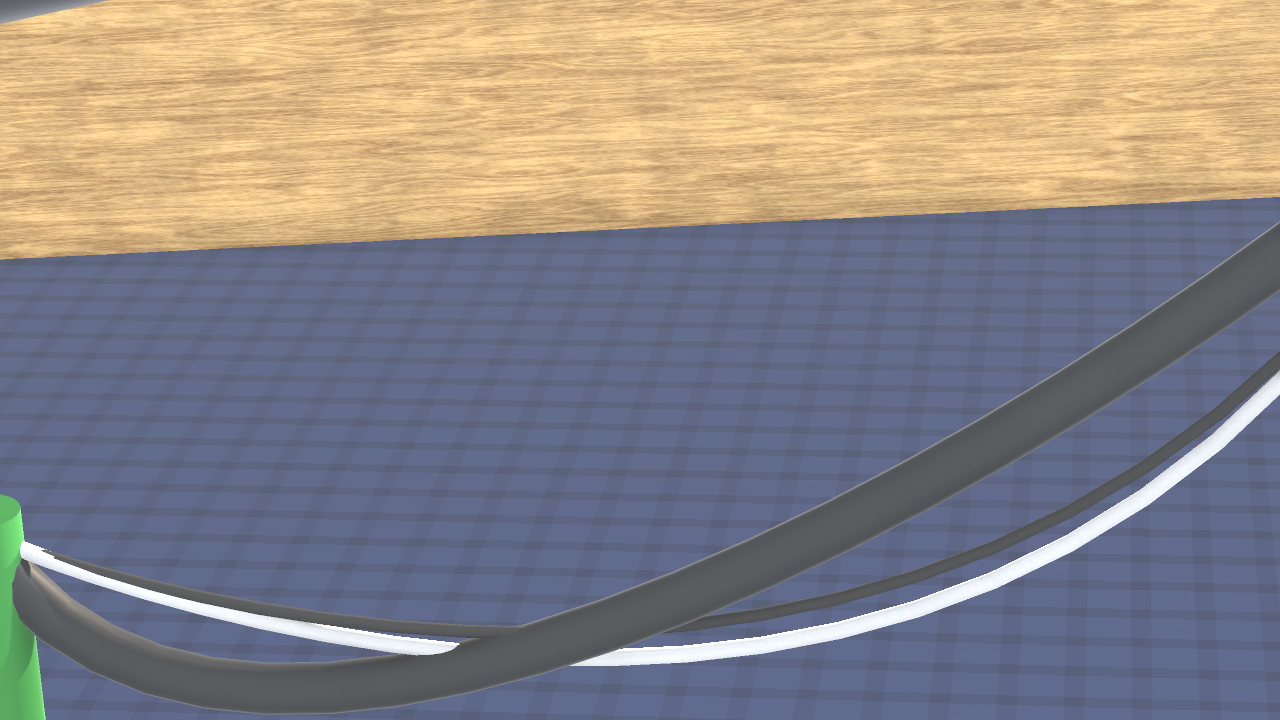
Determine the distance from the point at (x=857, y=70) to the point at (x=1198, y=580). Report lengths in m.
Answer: 1.03
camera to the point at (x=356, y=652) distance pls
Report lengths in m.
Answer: 2.92
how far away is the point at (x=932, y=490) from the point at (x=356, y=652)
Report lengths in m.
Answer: 2.20
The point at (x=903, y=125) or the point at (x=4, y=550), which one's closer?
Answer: point at (x=4, y=550)
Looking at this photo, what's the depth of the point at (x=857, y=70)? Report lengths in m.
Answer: 3.84
